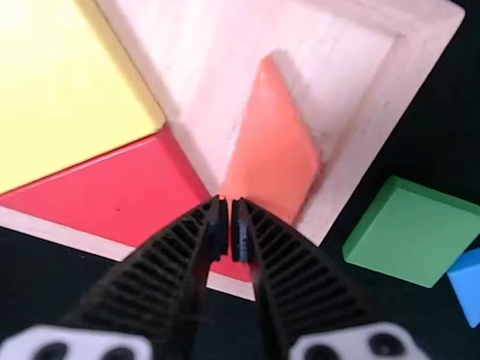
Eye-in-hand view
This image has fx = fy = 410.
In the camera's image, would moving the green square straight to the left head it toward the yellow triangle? yes
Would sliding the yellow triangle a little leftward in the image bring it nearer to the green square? no
